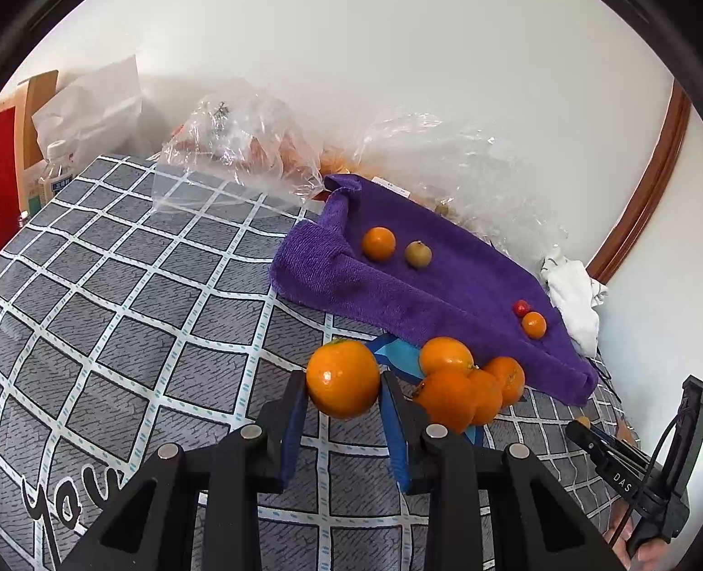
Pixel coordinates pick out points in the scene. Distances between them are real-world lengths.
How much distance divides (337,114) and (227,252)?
1.107 ft

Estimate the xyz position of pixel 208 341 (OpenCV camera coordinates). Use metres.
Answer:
(-0.076, 0.029, 0.134)

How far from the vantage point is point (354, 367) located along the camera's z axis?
0.107m

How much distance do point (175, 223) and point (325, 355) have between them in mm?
172

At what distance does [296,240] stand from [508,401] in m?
0.191

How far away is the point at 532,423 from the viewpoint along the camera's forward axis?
191 mm

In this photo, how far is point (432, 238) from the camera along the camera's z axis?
1.175ft

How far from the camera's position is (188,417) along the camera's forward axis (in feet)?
0.326

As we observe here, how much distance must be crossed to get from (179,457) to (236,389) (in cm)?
6.3

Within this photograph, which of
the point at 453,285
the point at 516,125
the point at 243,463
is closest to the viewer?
the point at 243,463

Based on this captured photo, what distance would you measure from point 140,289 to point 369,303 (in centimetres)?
15.0

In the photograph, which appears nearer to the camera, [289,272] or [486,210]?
[289,272]

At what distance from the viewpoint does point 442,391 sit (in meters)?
0.138

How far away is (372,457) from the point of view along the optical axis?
0.122 metres

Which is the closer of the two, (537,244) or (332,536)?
(332,536)

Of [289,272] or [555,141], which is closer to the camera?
[289,272]

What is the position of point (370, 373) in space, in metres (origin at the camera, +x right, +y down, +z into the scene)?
(0.008, 0.036, 0.109)

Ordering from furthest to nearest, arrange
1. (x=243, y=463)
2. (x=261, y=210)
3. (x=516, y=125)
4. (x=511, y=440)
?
(x=516, y=125)
(x=261, y=210)
(x=511, y=440)
(x=243, y=463)

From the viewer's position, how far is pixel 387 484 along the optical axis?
110 mm

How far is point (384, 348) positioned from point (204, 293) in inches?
4.82

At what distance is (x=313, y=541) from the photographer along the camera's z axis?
0.255 feet

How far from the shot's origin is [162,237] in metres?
0.173

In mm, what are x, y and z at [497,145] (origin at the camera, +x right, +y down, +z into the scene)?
(269, -263, 419)
